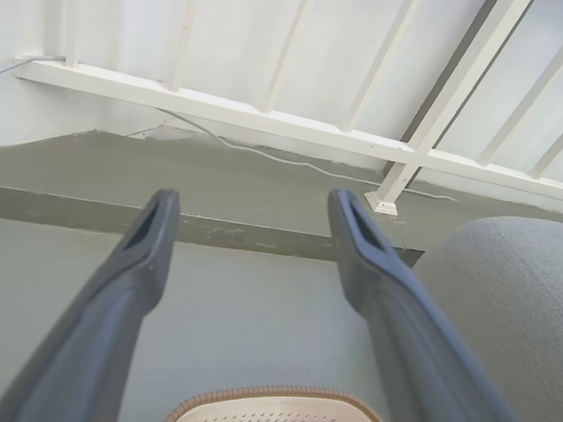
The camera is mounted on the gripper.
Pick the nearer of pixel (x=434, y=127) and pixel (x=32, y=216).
pixel (x=32, y=216)
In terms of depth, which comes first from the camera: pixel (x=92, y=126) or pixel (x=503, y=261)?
pixel (x=503, y=261)
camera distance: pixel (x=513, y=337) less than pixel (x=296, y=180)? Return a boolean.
true
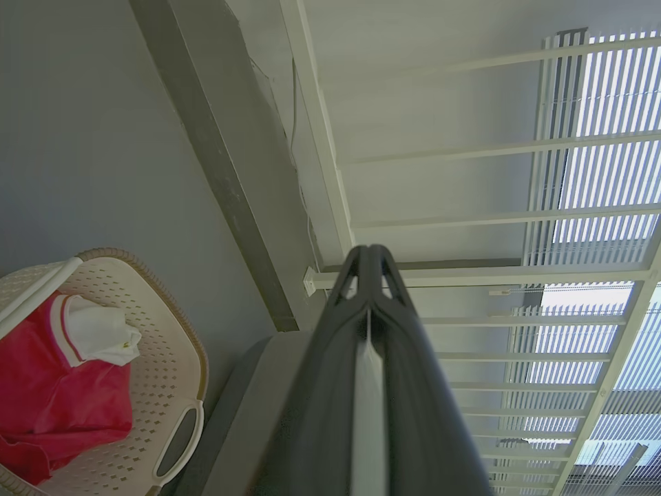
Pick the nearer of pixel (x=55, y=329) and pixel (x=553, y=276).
pixel (x=55, y=329)
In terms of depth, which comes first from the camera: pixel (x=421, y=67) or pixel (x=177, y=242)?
pixel (x=177, y=242)
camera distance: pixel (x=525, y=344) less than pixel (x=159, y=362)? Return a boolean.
false
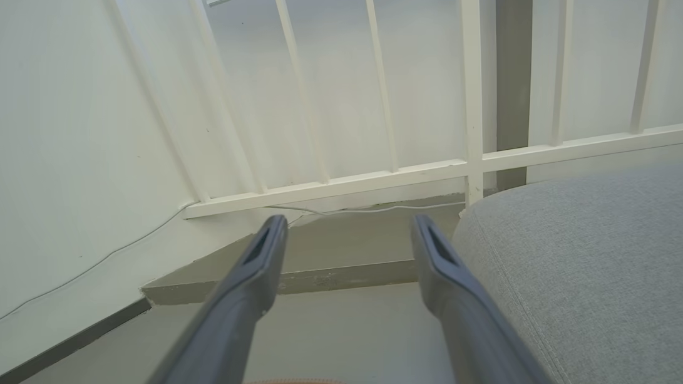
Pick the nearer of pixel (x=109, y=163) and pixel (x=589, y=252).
pixel (x=589, y=252)
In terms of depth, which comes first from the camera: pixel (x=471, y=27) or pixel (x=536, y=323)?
pixel (x=536, y=323)
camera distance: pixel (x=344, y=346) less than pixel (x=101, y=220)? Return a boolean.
true
